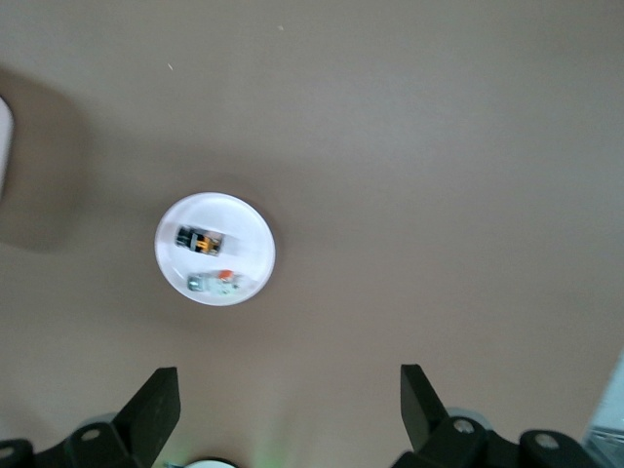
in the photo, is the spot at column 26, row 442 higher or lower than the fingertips Lower.
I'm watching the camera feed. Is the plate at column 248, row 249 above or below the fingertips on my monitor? Above.
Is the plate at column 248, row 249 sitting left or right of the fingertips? left
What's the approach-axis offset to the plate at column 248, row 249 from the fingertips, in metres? About 0.44 m.
